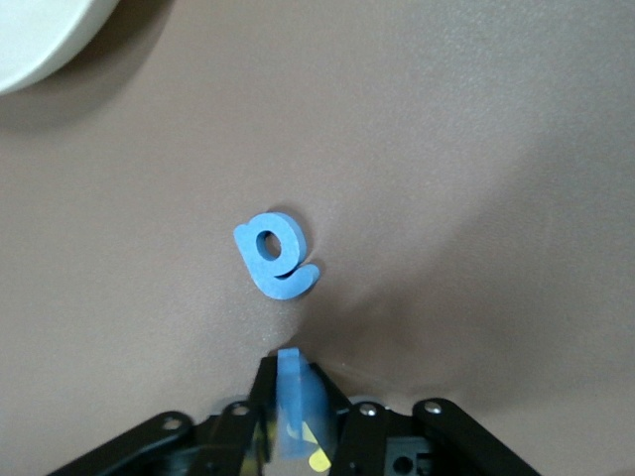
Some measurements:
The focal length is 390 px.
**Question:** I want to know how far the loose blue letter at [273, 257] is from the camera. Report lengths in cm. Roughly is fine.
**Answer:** about 15 centimetres

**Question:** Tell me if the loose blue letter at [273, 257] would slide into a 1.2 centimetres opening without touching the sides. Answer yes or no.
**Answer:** no

